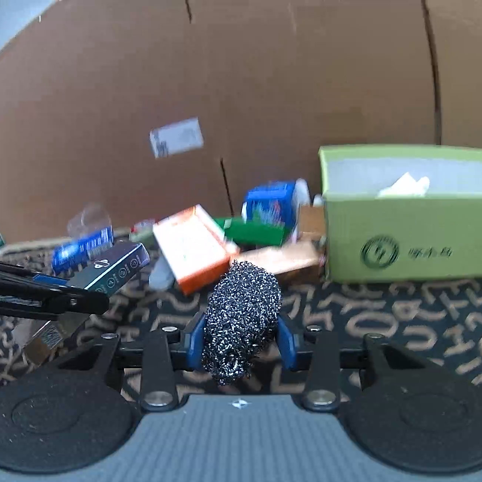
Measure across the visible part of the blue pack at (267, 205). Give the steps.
Real size ≈ 5.6 cm
Opposite edges: (246, 205), (293, 205)
Apparent size = 293 − 246 = 47 px
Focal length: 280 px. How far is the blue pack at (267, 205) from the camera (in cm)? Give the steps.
Distance from the camera = focal length × real size ÷ apparent size = 280 × 5.6 ÷ 47 = 33.4 cm
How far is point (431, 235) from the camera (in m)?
0.198
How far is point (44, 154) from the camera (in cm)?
42.0
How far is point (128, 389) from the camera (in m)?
0.178
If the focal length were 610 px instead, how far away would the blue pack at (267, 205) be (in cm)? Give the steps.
Distance from the camera = focal length × real size ÷ apparent size = 610 × 5.6 ÷ 47 = 72.7 cm
